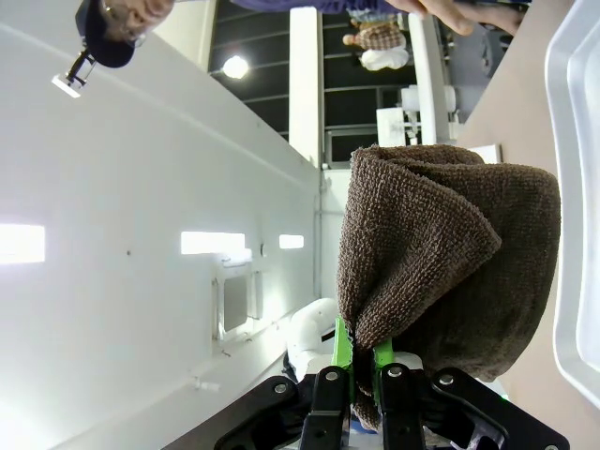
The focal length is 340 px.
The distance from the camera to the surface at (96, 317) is 5.4 ft.
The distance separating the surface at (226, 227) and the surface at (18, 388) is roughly 7.4 ft.
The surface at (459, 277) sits 0.4 ft from the camera.
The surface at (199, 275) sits 8.7 ft from the camera.
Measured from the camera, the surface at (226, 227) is 10.2 ft away.
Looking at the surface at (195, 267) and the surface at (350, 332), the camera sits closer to the surface at (350, 332).
